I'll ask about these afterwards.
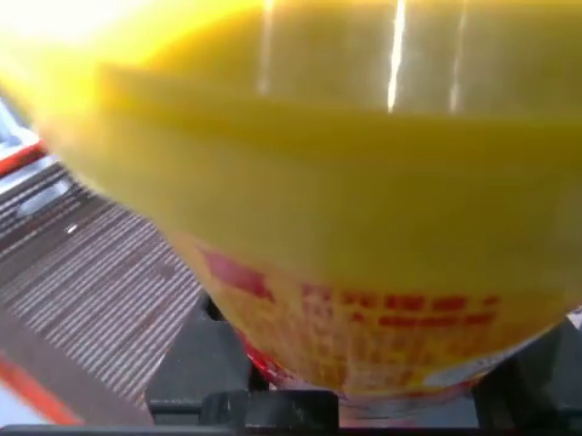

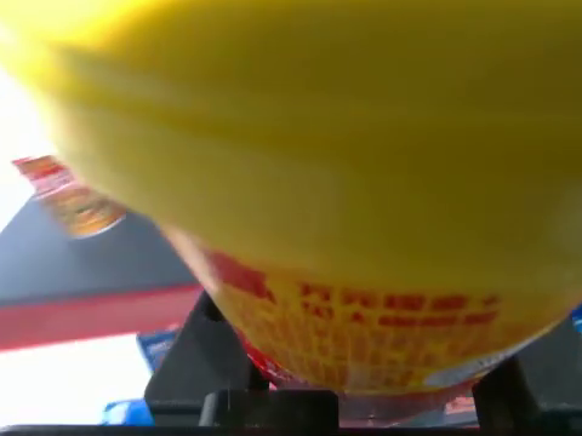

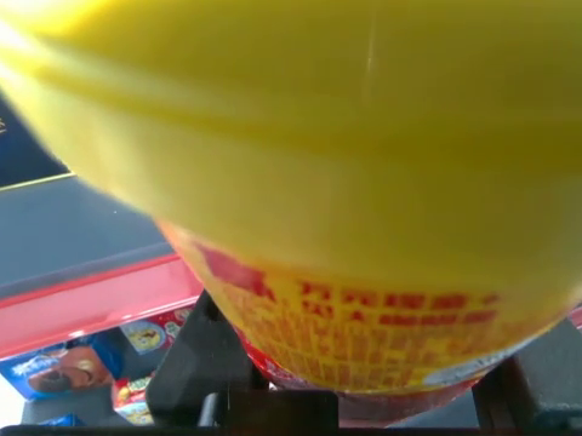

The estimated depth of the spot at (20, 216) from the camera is 12.8 in.
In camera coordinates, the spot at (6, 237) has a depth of 12.2 in.
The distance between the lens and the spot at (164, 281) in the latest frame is 11.3 in.
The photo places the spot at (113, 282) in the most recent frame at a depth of 11.0 in.
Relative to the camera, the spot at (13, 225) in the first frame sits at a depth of 24.6 in.
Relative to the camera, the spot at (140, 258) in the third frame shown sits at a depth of 11.2 in.
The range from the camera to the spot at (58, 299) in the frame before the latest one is 15.1 in.
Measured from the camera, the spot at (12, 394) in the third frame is 25.7 in away.
